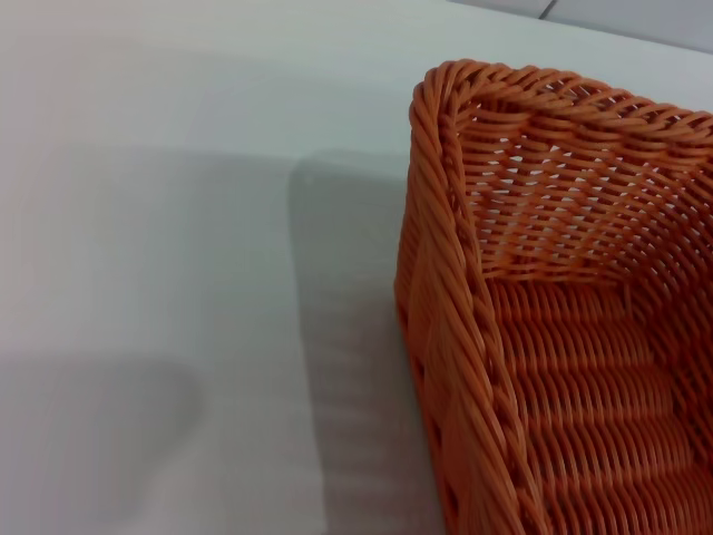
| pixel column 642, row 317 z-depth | 32 cm |
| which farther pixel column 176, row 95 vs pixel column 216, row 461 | pixel column 176, row 95 |
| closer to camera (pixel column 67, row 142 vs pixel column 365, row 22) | pixel column 67, row 142 |
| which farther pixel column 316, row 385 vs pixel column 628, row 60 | pixel column 628, row 60 |
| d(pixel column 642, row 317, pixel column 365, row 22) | 21 cm |
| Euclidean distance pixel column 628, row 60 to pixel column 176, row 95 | 32 cm |
